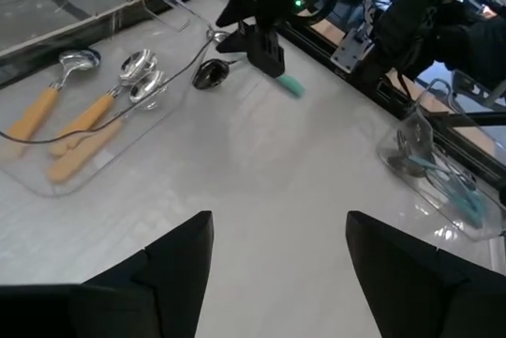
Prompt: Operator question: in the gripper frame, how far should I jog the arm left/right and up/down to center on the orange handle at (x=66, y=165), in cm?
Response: Shift 21.1 cm to the left and 5.0 cm down.

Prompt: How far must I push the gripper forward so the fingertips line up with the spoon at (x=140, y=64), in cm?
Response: The spoon at (x=140, y=64): 33.9 cm.

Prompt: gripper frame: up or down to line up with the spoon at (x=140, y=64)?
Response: In gripper coordinates, the vertical direction toward the spoon at (x=140, y=64) is up.

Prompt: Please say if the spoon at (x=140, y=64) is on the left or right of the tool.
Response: Left, I think.

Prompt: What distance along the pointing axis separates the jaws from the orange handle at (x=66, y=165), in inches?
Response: Roughly 8.3 in ahead of the tips.

